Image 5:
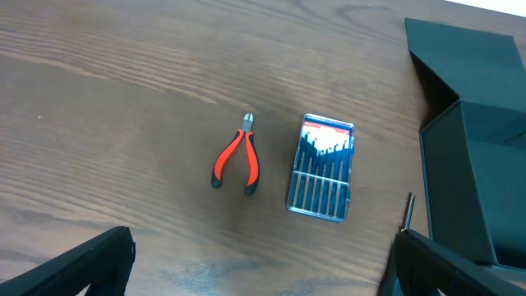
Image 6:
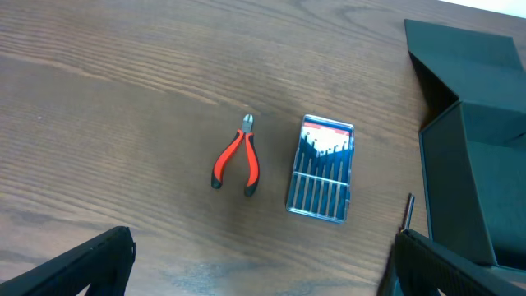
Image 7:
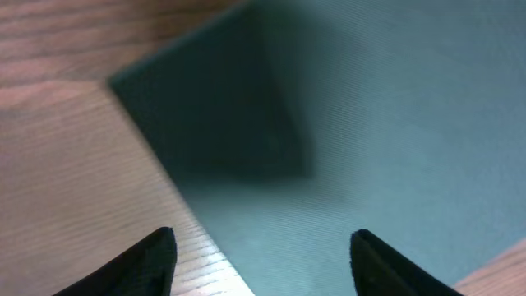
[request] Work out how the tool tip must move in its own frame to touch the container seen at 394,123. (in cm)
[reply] 6.2 cm to the right, 2.7 cm up, 4.8 cm forward
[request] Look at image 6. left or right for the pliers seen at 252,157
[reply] left
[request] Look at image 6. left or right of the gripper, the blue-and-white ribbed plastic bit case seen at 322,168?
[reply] right
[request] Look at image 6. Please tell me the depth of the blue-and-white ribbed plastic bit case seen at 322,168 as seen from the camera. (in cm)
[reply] 33.4 cm
